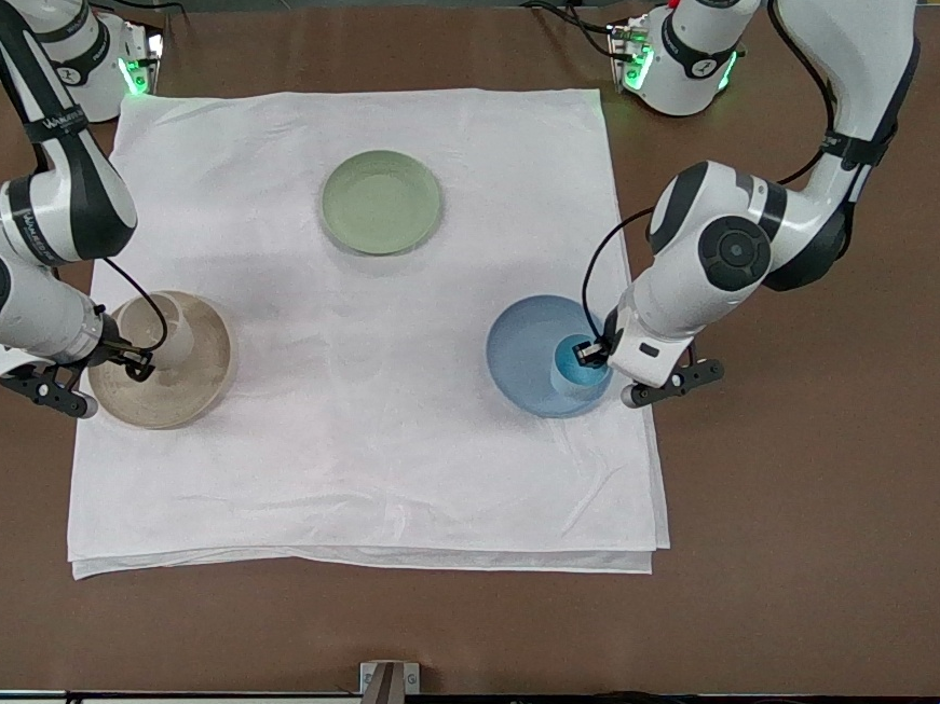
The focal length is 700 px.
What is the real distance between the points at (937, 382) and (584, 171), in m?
0.647
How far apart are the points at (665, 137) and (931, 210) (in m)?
0.463
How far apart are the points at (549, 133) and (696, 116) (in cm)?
27.2
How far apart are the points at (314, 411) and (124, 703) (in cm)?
48.3
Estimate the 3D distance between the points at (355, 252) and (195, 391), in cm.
34.8
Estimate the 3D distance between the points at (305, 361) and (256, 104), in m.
0.506
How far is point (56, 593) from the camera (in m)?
1.010
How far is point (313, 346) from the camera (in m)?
1.123
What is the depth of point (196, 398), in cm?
109.8
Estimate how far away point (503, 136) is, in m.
1.263
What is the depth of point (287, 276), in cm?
116.4
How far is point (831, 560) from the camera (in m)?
1.009
